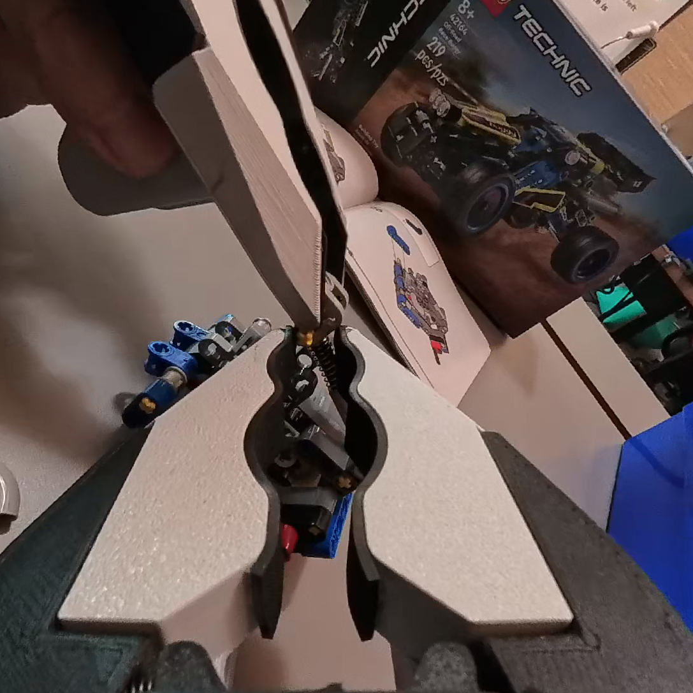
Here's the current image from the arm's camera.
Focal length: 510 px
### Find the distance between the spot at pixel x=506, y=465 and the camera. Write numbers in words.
Eighty-eight millimetres

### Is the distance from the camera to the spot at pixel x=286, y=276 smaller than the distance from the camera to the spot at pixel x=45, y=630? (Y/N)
N

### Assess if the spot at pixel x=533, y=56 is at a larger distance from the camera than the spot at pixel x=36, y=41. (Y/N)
Y

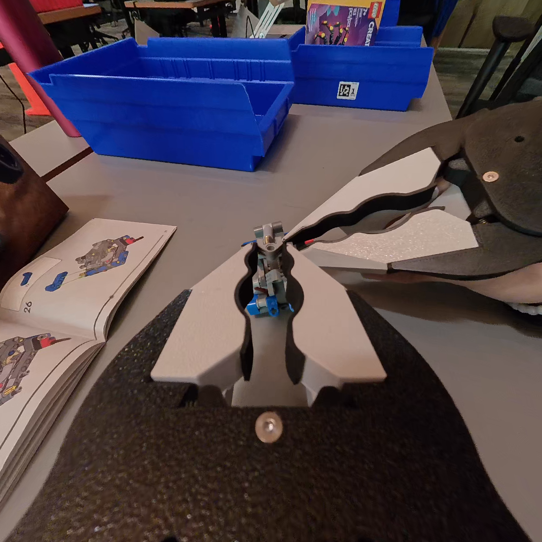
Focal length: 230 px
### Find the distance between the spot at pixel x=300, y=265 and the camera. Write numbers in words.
One hundred thirteen millimetres

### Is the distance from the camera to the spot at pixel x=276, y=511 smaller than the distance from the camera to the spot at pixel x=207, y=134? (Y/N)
Y

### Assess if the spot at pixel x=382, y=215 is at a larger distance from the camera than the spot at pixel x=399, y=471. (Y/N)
Y

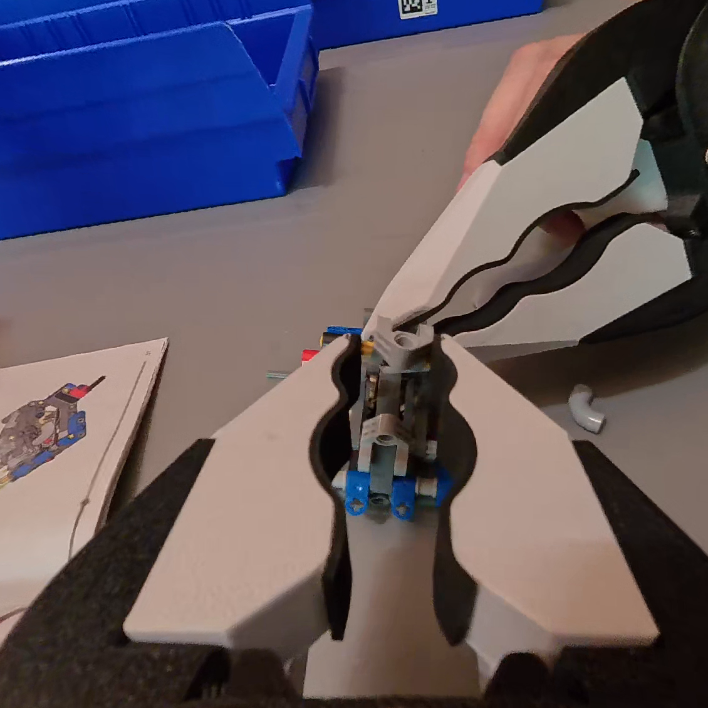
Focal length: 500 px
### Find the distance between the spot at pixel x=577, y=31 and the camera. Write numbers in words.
Five hundred six millimetres

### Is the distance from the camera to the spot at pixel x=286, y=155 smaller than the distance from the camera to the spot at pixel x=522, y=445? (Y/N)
N

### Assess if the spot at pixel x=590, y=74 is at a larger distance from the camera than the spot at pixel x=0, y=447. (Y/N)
N

